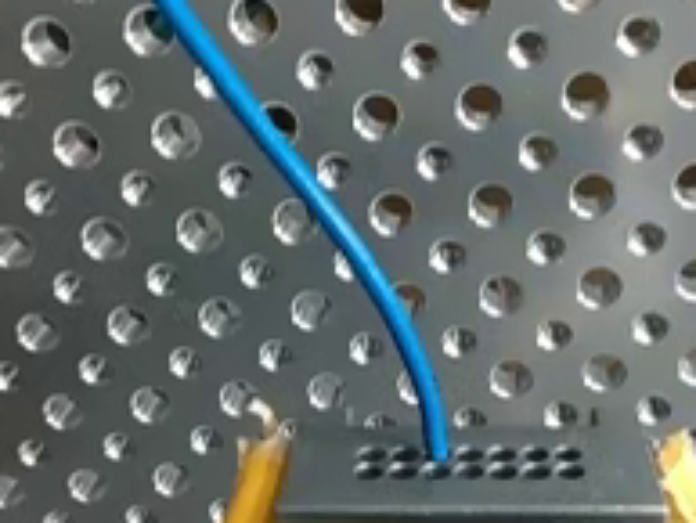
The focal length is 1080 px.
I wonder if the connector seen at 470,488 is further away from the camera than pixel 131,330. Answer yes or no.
no
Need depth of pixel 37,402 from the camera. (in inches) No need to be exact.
~10 inches
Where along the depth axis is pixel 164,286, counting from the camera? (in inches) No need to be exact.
~9 inches
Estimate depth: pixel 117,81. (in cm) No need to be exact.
~22 centimetres
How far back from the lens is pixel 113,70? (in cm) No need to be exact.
~22 centimetres
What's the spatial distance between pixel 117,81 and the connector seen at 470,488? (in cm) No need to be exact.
~13 centimetres
